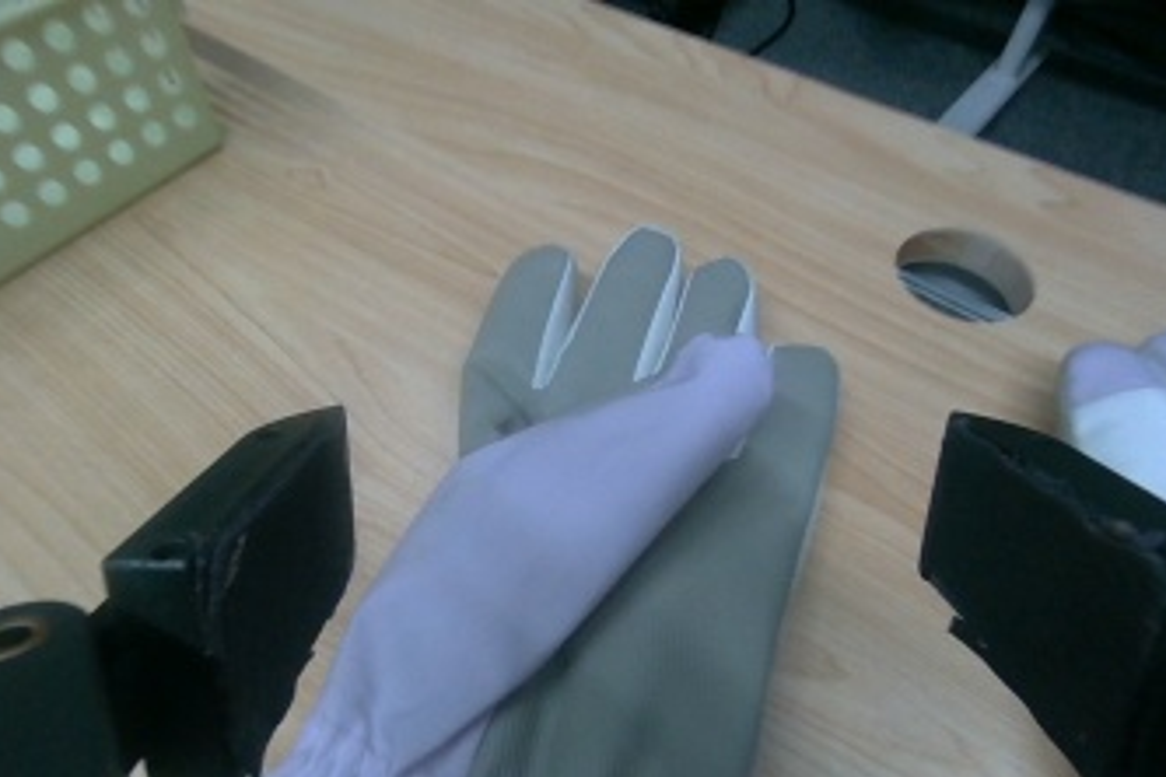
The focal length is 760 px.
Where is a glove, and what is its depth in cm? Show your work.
Pixel: (593, 523)
Edge pixels: (423, 513), (764, 675)
Apparent span = √((764 − 423)² + (675 − 513)²) = 378 px
Physical span ≈ 9.2 cm
Distance = focal length × physical span ÷ apparent span = 760 × 9.2 ÷ 378 = 18.5 cm
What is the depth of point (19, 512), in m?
0.228
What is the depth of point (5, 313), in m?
0.275
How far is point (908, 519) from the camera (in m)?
0.226
